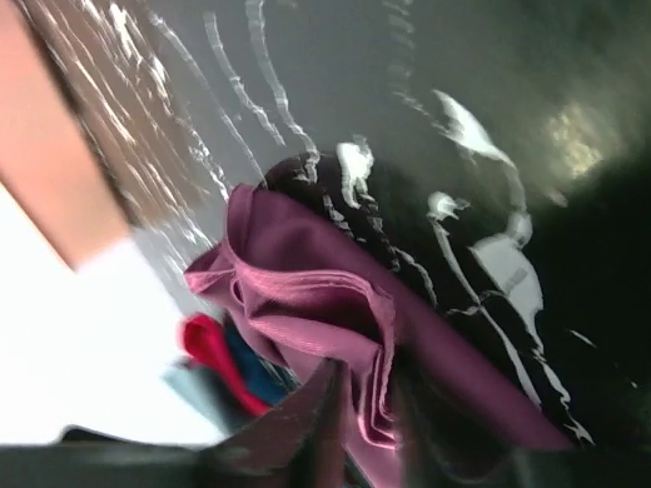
Measured along the approach axis, the fingertips are short of the cloth at (308, 298) by 11 mm.
Relative to my fingers, the cloth at (308, 298) is on my left.
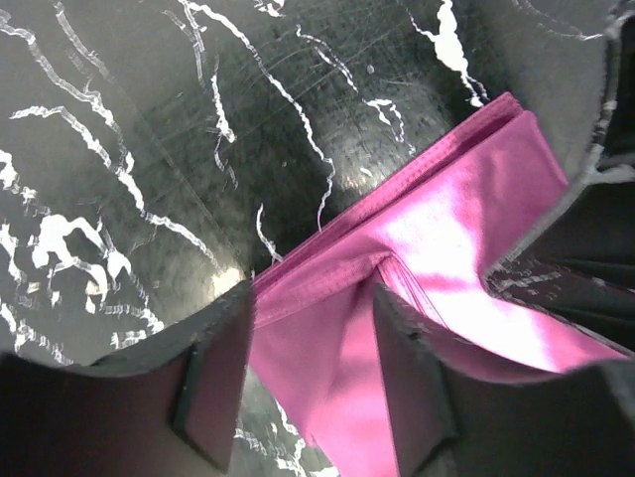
Measured along the approach axis, the fingertips are short of the cloth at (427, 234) by 31 mm.
Relative to my fingers, the cloth is on my right.
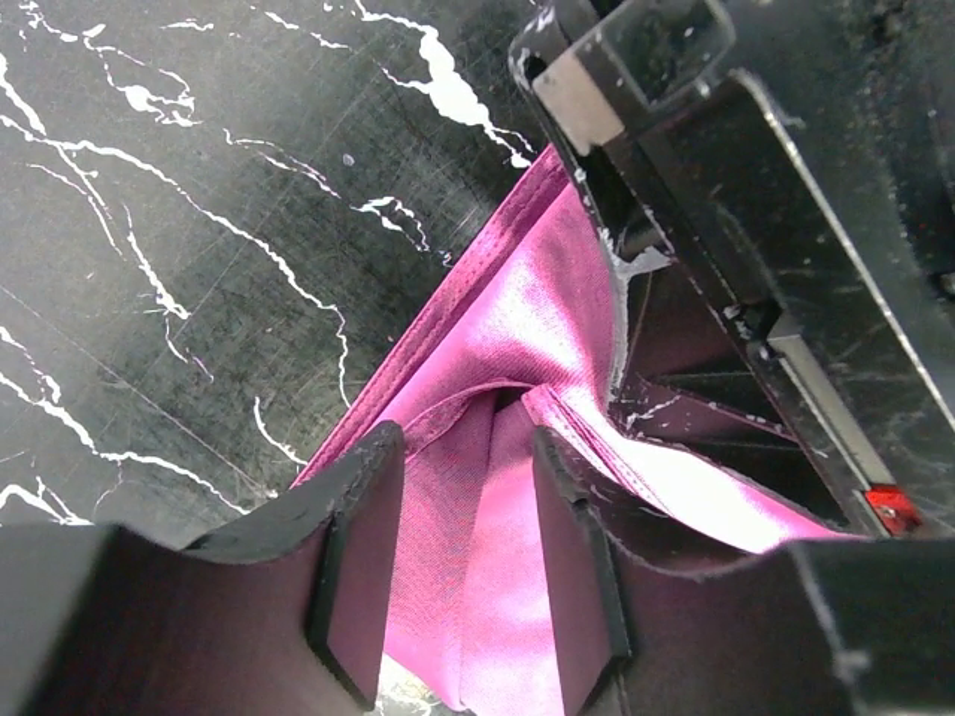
Measured along the approach axis, the fingertips are short of the cloth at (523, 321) by 31 mm.
Relative to my fingers, the cloth is on my right.
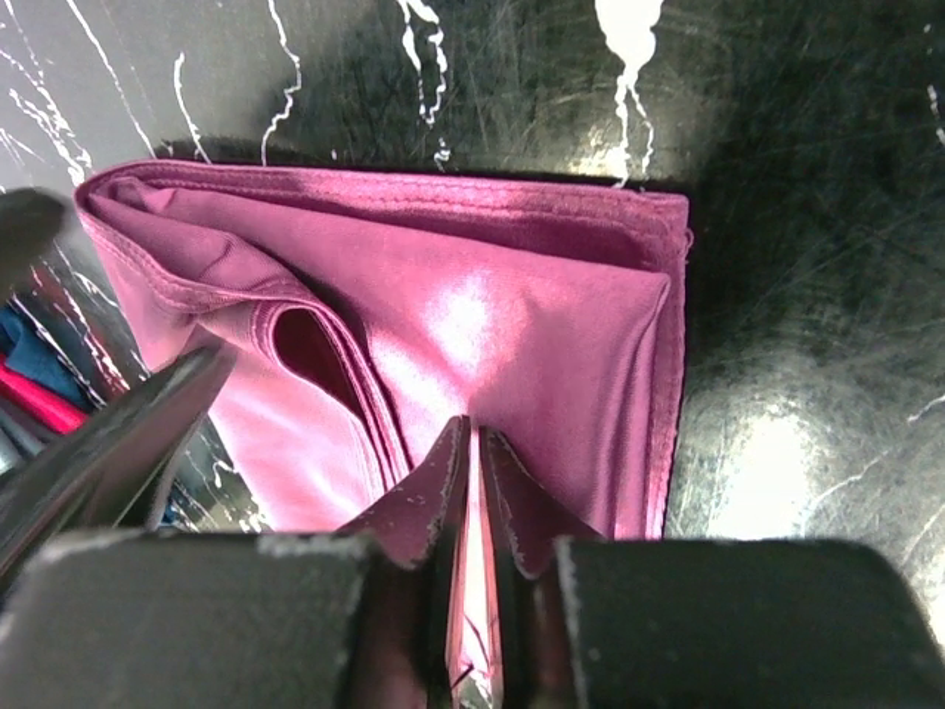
Measured along the approach axis, the fingertips are short of the slate-blue cloth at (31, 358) by 138 mm.
Relative to my fingers, the slate-blue cloth is on my left.
